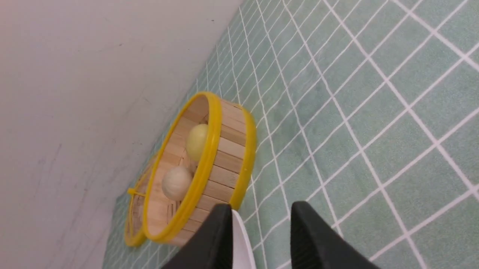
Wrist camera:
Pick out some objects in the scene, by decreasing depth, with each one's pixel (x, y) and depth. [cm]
1. beige round object: [176, 182], 53.1 cm
2. beige round object: [196, 139], 47.3 cm
3. wooden basket yellow trim: [175, 226], 41.5 cm

